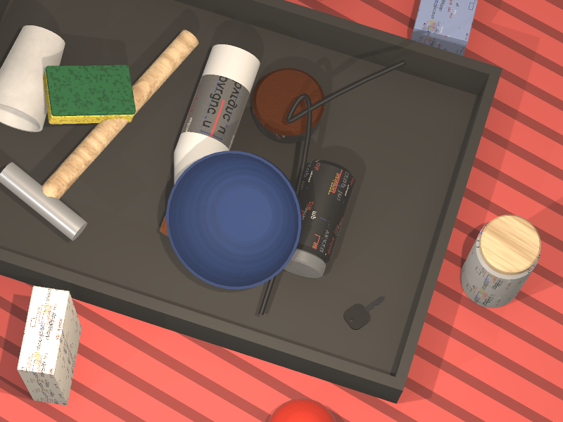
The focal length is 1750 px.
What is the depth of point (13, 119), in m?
2.06
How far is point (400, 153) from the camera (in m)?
2.07
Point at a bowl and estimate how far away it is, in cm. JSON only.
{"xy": [233, 219], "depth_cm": 198.5}
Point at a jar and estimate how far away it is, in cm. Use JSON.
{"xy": [321, 216], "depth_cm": 197.4}
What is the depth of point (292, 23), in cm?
206.6
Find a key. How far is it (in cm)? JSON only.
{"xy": [359, 314], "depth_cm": 200.3}
